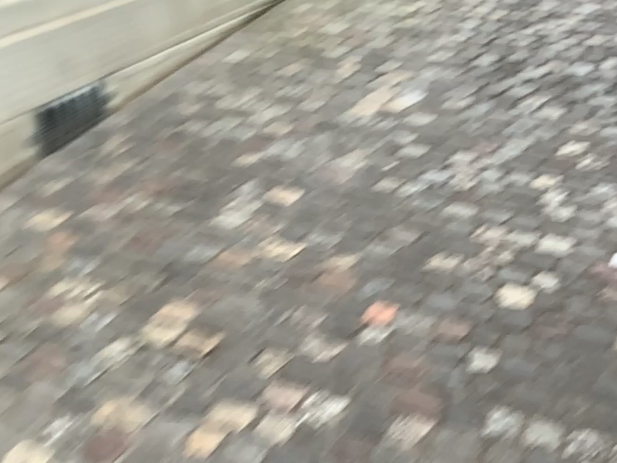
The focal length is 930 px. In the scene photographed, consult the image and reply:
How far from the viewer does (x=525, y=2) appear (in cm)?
475

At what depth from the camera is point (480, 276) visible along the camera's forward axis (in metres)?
2.49

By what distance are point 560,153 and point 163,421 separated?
1.74 m

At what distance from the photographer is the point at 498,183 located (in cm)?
296

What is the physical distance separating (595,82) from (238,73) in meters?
1.46

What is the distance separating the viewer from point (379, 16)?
4.68 m

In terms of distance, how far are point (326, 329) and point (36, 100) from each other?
1.47m

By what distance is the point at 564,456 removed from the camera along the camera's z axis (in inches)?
73.7

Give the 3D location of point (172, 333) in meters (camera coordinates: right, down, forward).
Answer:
(-0.34, 0.25, 2.32)

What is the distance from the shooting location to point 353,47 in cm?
423

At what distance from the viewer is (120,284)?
8.28ft

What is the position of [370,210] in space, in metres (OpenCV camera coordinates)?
(0.19, -0.06, 2.83)

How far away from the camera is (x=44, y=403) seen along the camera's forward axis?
6.92 ft

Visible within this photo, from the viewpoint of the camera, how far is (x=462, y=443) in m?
1.93

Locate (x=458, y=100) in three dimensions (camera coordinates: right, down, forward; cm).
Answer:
(57, -50, 358)

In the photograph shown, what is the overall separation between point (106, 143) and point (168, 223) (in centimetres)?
70
